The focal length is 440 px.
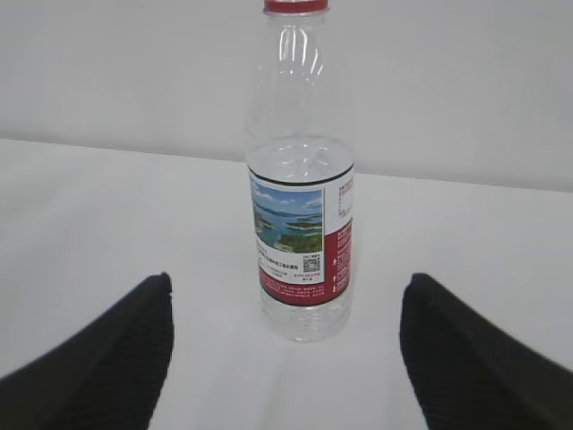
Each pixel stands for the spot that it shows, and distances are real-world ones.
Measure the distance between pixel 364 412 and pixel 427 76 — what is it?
0.325 m

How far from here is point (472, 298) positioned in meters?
0.331

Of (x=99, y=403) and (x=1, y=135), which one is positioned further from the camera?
(x=1, y=135)

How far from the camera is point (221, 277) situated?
36.4 centimetres

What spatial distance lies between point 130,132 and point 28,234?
20.0 cm

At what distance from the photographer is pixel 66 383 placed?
0.070m

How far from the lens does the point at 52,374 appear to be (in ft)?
0.237

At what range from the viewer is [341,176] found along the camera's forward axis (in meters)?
0.241

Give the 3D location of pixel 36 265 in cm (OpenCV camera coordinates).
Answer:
(-22.1, 5.9, 38.9)

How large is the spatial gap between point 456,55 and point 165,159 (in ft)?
1.163

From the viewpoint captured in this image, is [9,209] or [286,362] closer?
[286,362]

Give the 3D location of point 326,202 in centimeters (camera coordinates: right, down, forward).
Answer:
(2.1, 0.2, 24.2)

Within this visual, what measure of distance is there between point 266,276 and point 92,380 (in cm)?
21.1

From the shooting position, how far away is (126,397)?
0.086 metres

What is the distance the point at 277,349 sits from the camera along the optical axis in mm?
299

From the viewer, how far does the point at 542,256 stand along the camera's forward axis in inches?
14.47

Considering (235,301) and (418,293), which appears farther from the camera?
(235,301)

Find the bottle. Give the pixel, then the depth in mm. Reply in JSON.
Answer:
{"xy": [299, 179], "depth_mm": 234}
